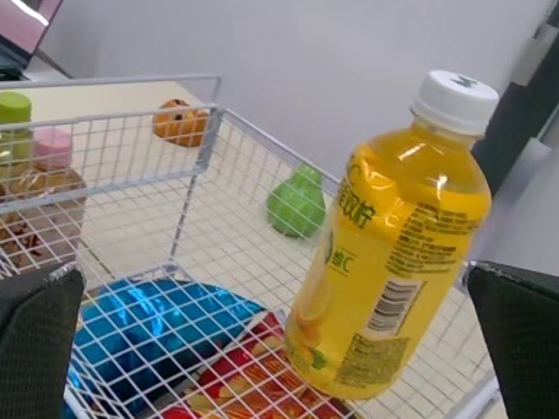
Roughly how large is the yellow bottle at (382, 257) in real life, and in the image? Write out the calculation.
Physical size ~ 15.6 cm
Endpoints: (318, 387), (472, 80)
Apparent size = sqrt((472 - 318)**2 + (387 - 80)**2) = 343 px
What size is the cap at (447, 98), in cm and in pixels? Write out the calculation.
Physical size ~ 2.7 cm
Endpoints: (422, 87), (489, 118)
Apparent size = sqrt((489 - 422)**2 + (118 - 87)**2) = 74 px
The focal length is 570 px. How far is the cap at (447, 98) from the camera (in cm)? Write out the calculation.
Depth = focal length * physical size / apparent size = 570 * 2.7 / 74 = 20.8 cm
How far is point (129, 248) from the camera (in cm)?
56.1
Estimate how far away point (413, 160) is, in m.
0.22
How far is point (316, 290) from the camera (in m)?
0.26
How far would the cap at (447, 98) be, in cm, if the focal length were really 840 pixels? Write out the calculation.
Depth = focal length * physical size / apparent size = 840 * 2.7 / 74 = 30.6 cm
